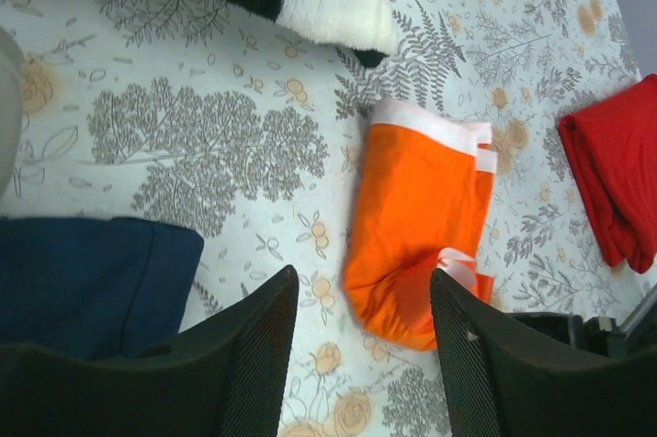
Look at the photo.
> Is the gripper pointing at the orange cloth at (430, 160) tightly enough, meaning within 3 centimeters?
No
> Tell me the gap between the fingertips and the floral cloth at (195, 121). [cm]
~14.4 centimeters
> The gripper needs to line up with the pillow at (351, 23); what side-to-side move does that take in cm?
Left by 0.8 centimeters
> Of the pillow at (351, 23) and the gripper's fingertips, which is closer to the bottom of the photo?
The gripper's fingertips
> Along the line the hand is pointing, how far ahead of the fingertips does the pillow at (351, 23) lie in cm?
~11.8 centimeters
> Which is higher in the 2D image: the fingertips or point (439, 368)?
The fingertips
